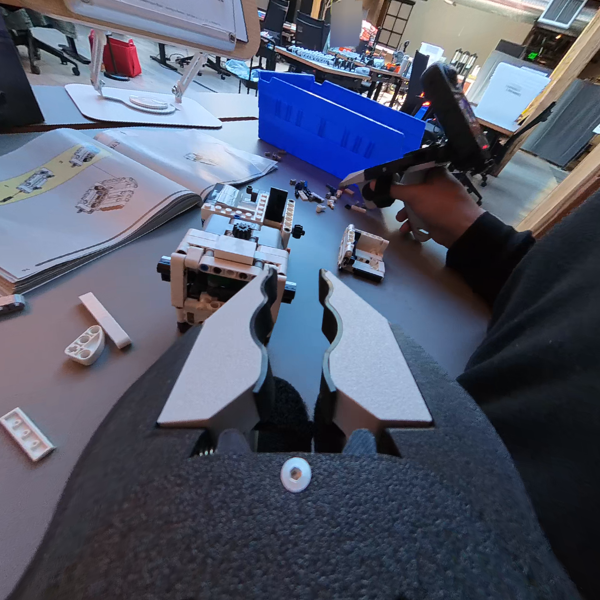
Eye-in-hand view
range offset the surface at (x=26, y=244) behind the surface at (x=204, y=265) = 1.8 inches.
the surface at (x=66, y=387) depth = 5.9 inches.
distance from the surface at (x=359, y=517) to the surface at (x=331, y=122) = 19.8 inches.
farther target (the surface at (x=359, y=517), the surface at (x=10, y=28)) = The surface at (x=10, y=28).
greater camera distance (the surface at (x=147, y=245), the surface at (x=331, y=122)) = The surface at (x=331, y=122).
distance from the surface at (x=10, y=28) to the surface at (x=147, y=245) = 157.6 inches.
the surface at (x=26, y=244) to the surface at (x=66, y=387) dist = 5.3 inches.
